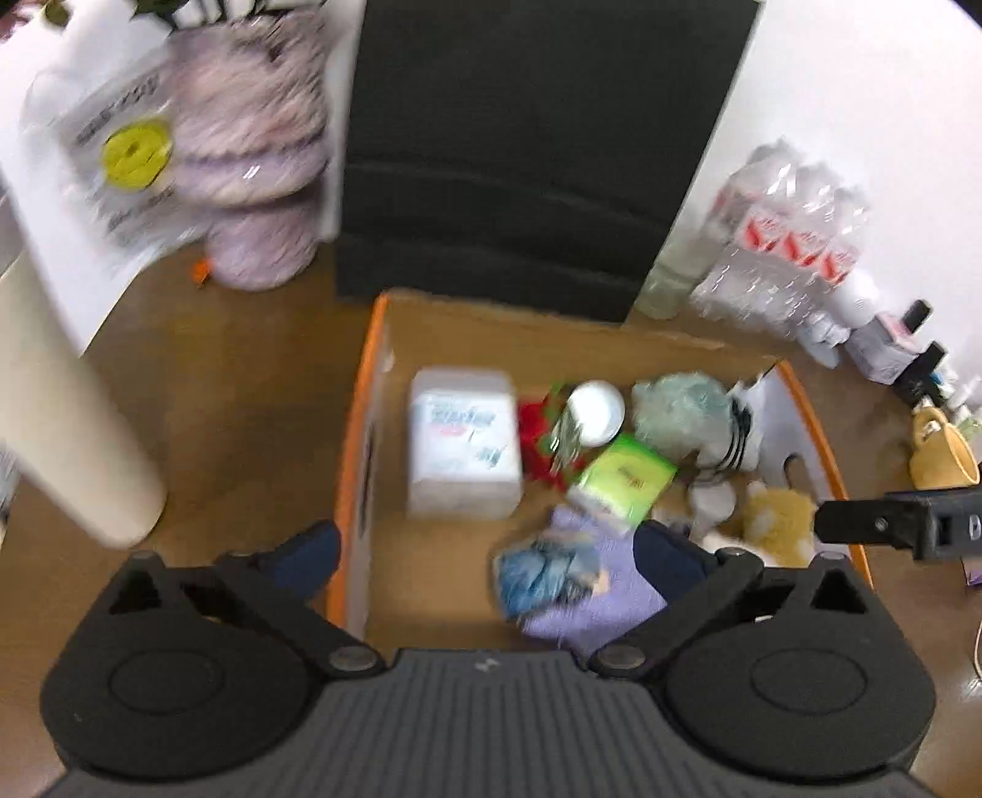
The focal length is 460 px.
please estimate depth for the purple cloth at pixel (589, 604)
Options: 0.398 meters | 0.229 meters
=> 0.229 meters
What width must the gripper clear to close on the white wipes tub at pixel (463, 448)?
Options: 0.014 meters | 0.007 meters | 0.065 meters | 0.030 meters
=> 0.065 meters
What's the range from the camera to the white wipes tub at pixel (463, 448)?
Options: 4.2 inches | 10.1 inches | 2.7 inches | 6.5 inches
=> 10.1 inches
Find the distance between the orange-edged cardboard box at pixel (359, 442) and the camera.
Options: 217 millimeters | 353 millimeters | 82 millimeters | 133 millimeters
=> 217 millimeters
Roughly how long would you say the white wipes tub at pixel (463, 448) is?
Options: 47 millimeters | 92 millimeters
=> 92 millimeters
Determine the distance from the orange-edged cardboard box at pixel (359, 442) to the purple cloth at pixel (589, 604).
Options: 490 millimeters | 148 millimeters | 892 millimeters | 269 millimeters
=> 148 millimeters
